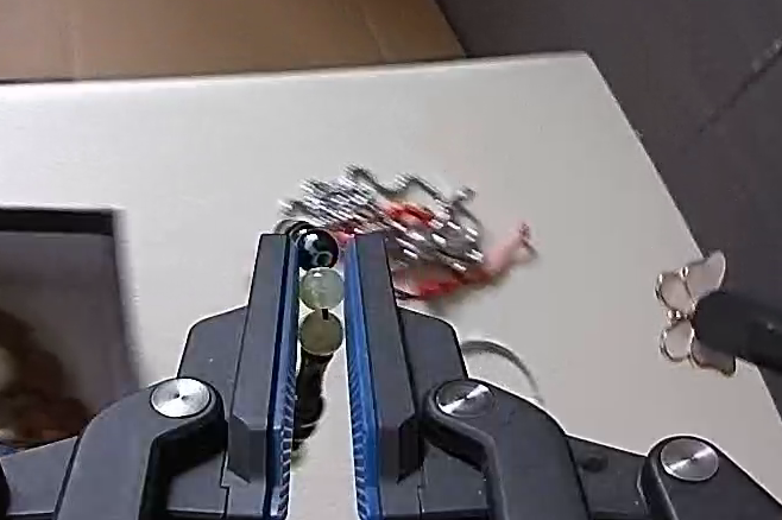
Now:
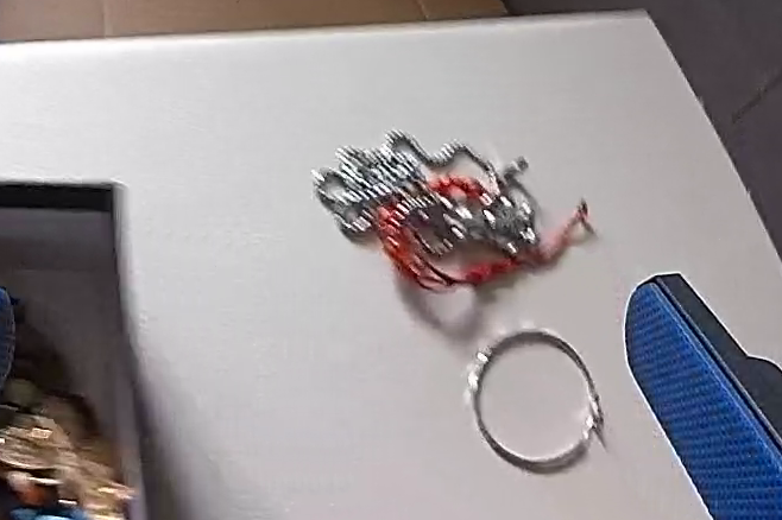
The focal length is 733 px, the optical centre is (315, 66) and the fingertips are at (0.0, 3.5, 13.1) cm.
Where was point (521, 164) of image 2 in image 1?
[467, 192]
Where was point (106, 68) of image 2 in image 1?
[96, 107]
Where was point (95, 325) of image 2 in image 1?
[94, 336]
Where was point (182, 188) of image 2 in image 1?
[167, 215]
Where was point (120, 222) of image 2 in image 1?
[120, 244]
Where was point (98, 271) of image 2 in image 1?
[98, 288]
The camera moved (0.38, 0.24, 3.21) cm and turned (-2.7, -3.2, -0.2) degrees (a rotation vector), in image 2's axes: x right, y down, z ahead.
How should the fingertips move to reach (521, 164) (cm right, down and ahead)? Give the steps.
Match in image 1: (467, 192)
Lens distortion: too large to triangulate
Depth by eye ≈ 28.1 cm
Right of the camera ≈ 8.2 cm
Down from the camera ≈ 3.9 cm
Offset = (right, down, depth) - fingertips = (8.2, 3.9, 28.1) - (0.0, 3.5, 13.1) = (8.2, 0.4, 15.0) cm
Between the fingers? no
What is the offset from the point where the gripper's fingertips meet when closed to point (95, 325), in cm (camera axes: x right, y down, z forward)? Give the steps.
Match in image 1: (94, 336)
Lens distortion: noticeable, but triangulation still works here
With the camera's turn undone = (94, 336) rotated by (2.7, 3.2, 0.2) degrees = (140, 293)
Disparity in x = 140 - 95 = 45 px
Pixels from centre = 140 - 315 = -175 px
Depth = (focal length × move right - pixels from centre × move ahead) / disparity = (733 × 0.38 - (-175) × 3.21) / 45 = (278.54 - (-561.75)) / 45 = 840.29 / 45 = 18.7 cm
Right of the camera ≈ -6.1 cm
Down from the camera ≈ 7.2 cm
Offset = (right, down, depth) - fingertips = (-6.1, 7.2, 18.7) - (0.0, 3.5, 13.1) = (-6.1, 3.7, 5.6) cm
Between the fingers? no
